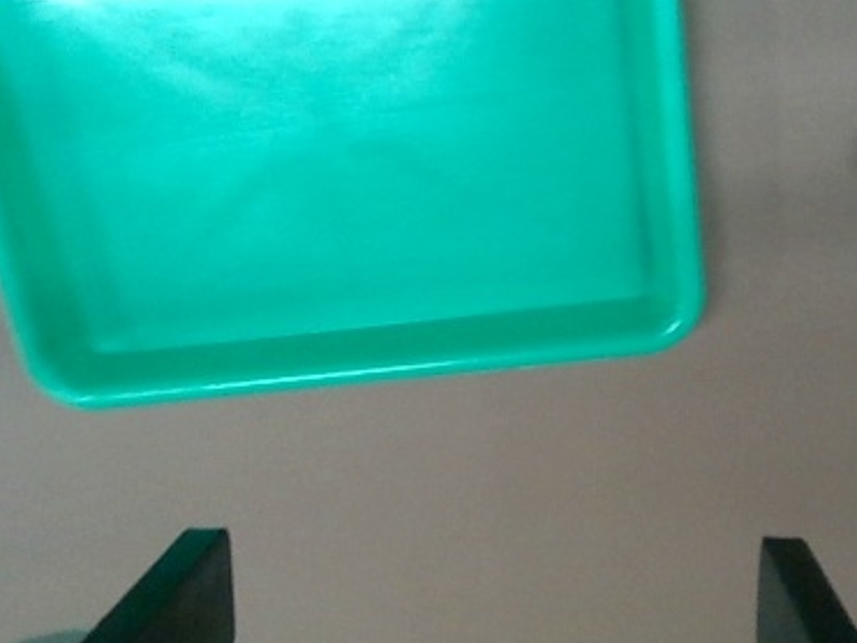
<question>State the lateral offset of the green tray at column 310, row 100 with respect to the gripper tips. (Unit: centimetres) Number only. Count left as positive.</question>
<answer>+10.4</answer>
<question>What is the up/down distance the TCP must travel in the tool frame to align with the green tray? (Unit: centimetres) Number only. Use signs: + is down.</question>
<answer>-11.0</answer>
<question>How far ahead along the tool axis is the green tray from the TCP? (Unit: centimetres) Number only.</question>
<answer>26.6</answer>
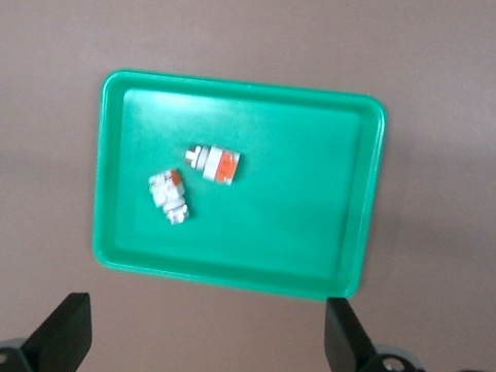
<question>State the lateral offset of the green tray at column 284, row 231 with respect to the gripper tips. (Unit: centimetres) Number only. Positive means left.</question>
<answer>-7.4</answer>
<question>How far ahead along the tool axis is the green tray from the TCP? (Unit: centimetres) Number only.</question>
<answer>34.1</answer>
